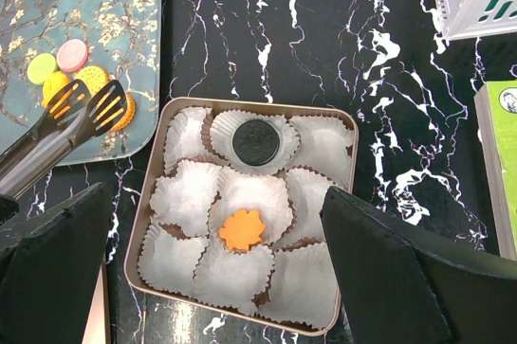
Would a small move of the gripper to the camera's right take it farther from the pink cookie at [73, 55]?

yes

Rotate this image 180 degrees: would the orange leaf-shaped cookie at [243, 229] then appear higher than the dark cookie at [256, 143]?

yes

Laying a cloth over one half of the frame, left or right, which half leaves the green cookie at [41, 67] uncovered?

right

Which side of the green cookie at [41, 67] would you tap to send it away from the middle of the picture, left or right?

right

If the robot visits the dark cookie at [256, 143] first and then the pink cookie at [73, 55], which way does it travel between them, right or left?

left

